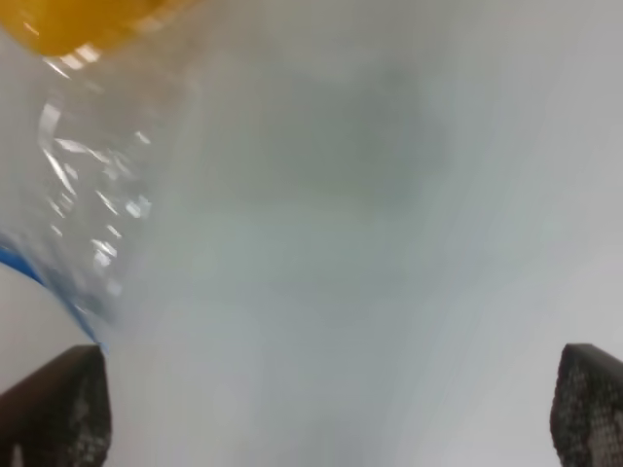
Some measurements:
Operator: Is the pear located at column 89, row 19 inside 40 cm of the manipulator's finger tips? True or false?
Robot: true
